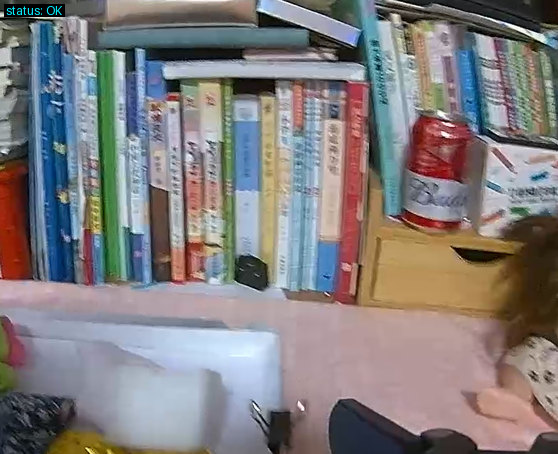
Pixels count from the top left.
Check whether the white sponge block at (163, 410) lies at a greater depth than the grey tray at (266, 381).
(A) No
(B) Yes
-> (A) No
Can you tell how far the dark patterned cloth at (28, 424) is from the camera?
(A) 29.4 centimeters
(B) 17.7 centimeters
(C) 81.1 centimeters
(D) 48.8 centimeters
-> (A) 29.4 centimeters
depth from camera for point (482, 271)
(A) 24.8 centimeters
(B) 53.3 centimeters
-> (B) 53.3 centimeters
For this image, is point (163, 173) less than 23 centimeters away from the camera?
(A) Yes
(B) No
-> (B) No
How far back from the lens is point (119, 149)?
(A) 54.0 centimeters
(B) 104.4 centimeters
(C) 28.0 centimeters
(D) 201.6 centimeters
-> (A) 54.0 centimeters
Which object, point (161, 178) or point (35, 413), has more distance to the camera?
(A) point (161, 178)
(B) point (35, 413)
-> (A) point (161, 178)
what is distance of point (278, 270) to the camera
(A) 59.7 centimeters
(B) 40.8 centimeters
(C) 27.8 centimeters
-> (A) 59.7 centimeters
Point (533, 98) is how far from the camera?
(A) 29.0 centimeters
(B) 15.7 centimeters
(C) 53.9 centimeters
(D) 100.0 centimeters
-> (C) 53.9 centimeters
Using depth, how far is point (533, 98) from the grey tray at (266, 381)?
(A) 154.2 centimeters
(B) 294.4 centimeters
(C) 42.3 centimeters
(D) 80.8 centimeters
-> (C) 42.3 centimeters
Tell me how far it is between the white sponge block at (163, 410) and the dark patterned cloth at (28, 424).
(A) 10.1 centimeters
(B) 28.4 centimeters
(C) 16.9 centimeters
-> (A) 10.1 centimeters
